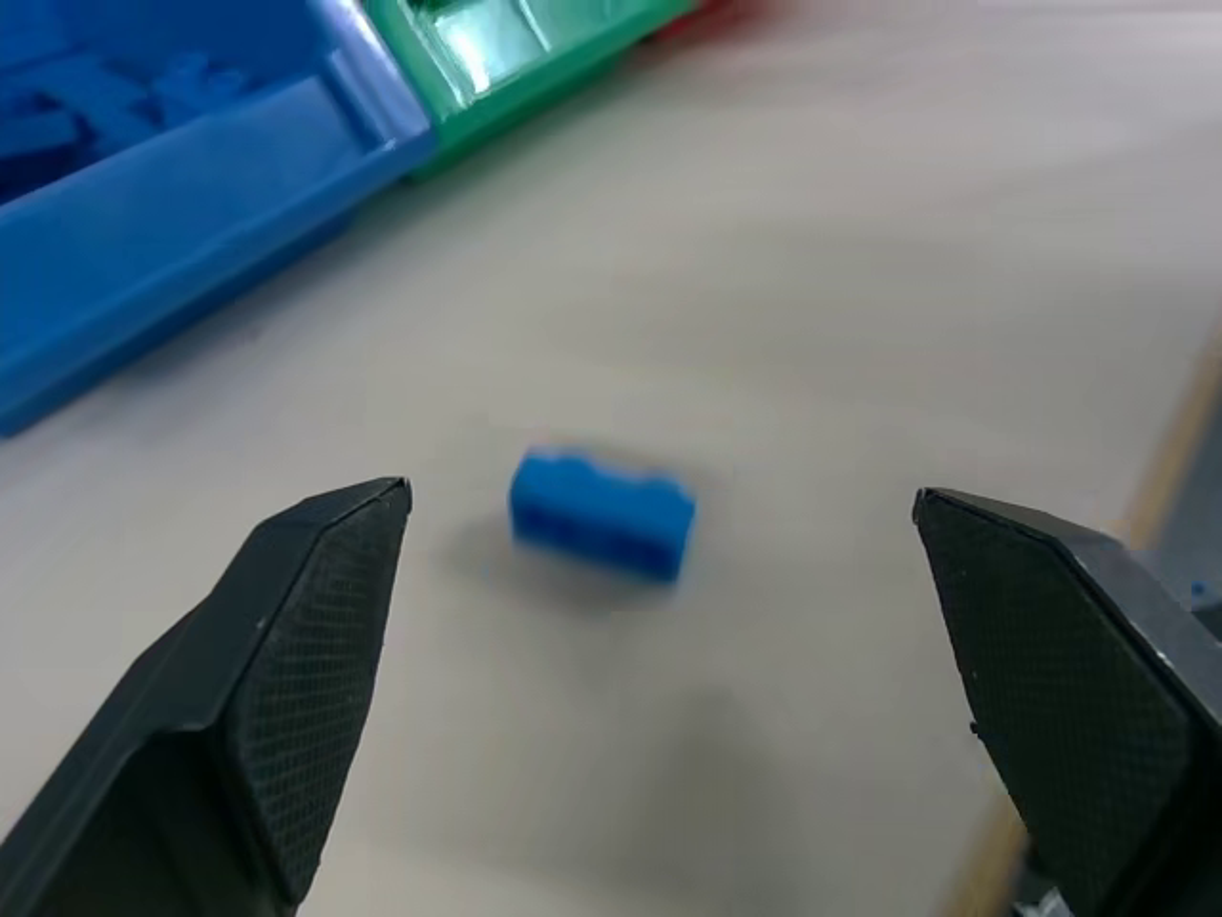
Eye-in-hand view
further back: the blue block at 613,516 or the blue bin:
the blue bin
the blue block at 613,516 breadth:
1.8 cm
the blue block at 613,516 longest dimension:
3.3 cm
